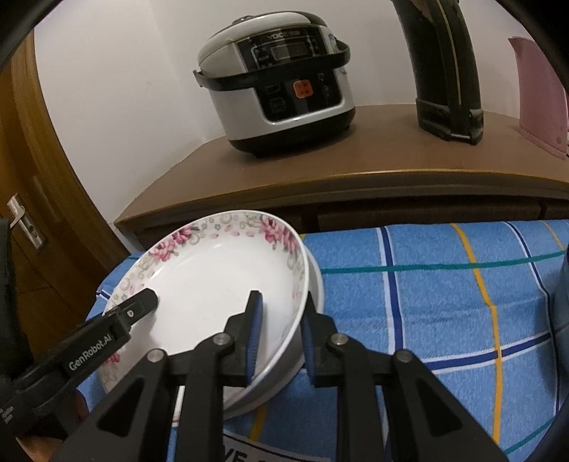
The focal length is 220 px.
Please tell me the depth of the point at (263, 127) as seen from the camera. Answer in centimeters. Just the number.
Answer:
23.7
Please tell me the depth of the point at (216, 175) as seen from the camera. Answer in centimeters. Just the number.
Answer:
29.9
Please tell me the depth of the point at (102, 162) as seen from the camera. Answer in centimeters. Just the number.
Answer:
30.4
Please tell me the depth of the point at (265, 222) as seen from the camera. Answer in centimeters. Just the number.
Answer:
16.5
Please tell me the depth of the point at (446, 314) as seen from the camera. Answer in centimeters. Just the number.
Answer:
10.9
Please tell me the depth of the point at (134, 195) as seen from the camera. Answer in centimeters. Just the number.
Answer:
38.9
